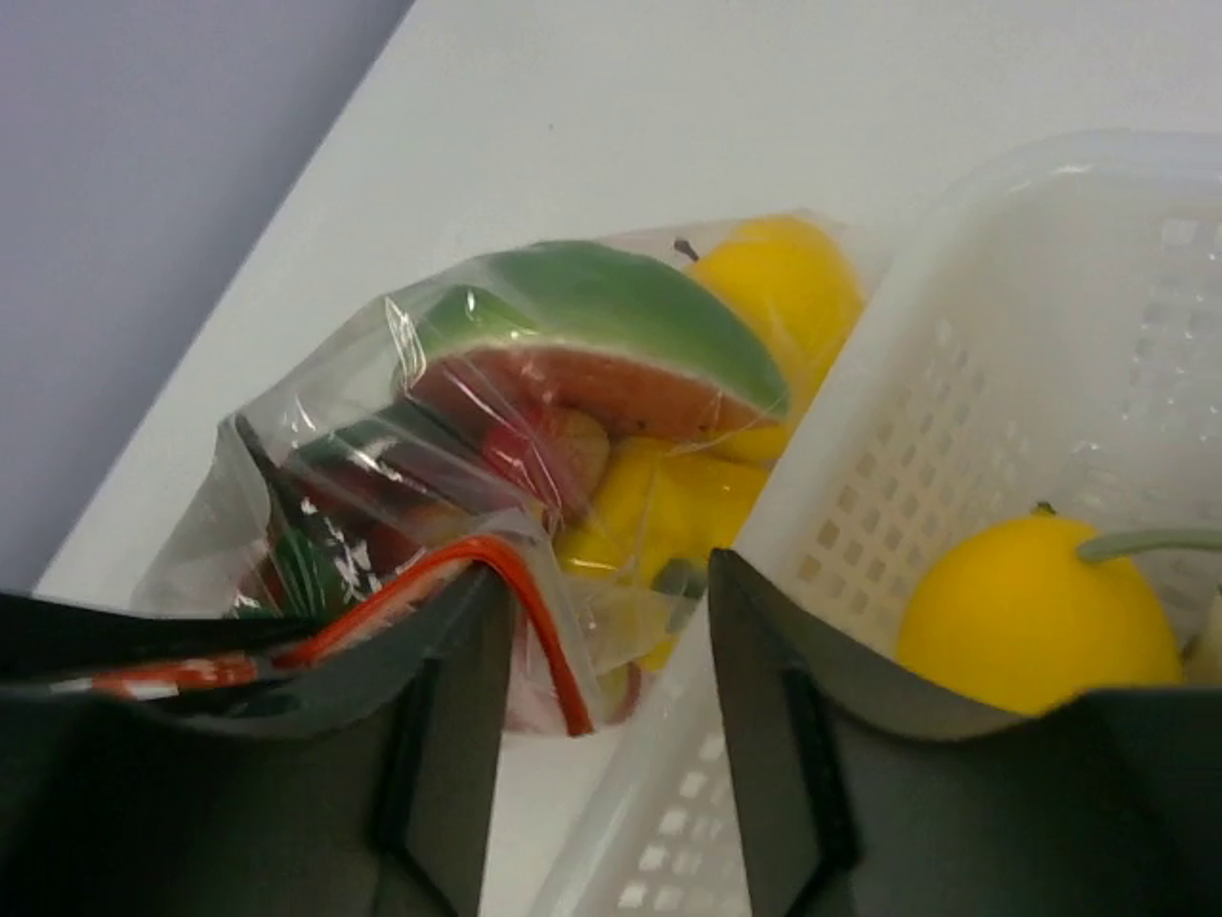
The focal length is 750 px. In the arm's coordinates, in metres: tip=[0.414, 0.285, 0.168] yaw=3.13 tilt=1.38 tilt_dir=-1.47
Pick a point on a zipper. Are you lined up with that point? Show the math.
Zipper: at (499, 560)
Going straight down, the gripper lands at: (827, 688)
Error right in the picture ≈ -0.010 m
Error up in the picture ≈ -0.005 m, ignoring height (the point only appears above the landing spot because of the viewpoint)
Picture right, in the arm's axes = (cos(yaw), sin(yaw)) = (cos(3.13), sin(3.13)) = (-1.000, 0.012)
Picture up, in the arm's axes = (-sin(yaw), cos(yaw)) = (-0.012, -1.000)
Move = error right × picture right + error up × picture up = -0.010 × (-1.000, 0.012) + (-0.005) × (-0.012, -1.000) = (0.010, 0.005) m
New position = tip + move = (0.414, 0.285) + (0.010, 0.005) = (0.424, 0.290) m
Length of the move = √(0.010² + 0.005²) = 0.011 m
Lined up (within 0.02 m)? 0.011 < 0.02, so yes
